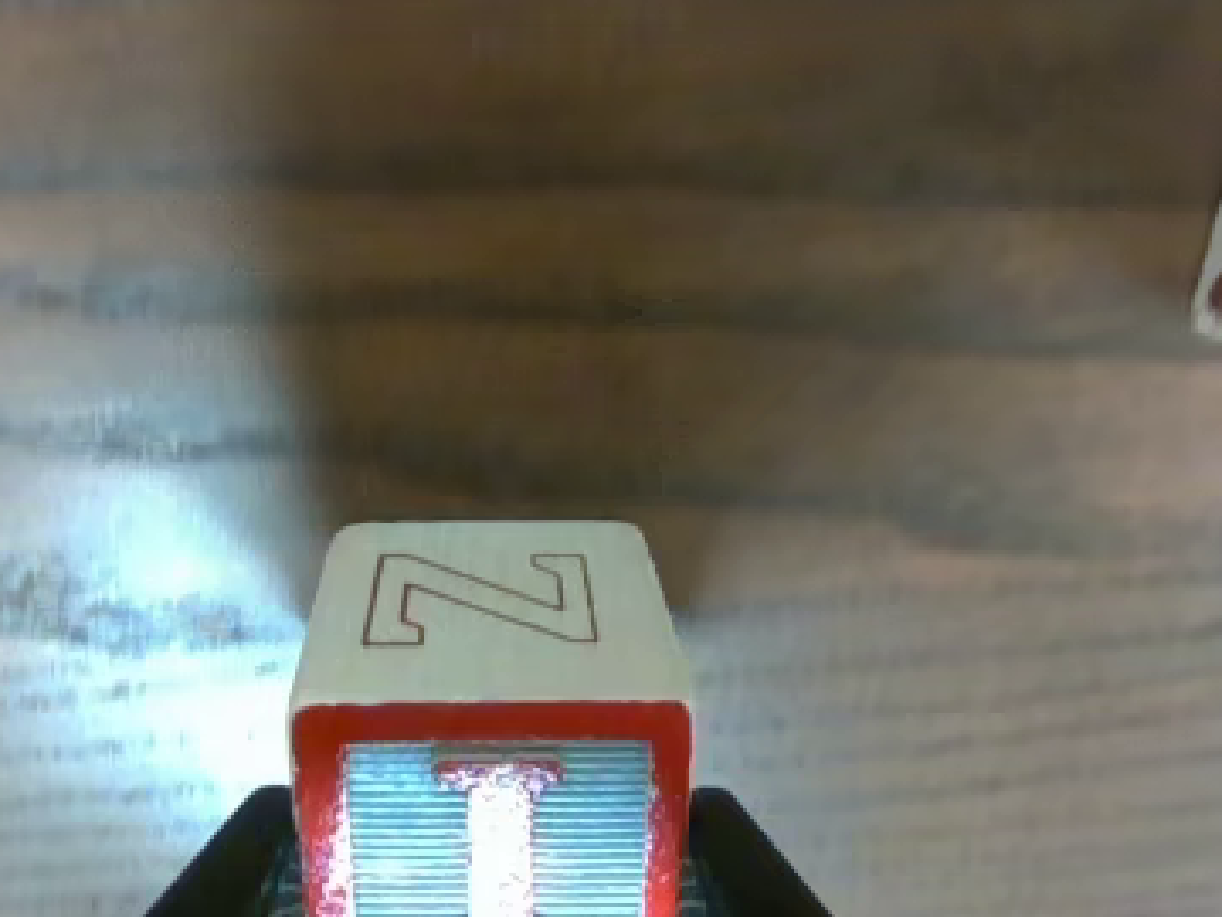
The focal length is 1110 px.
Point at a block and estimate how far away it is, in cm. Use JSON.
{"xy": [490, 694], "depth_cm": 7.8}
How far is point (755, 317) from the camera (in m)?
0.099
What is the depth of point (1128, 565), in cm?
10.8
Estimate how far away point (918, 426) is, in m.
0.103
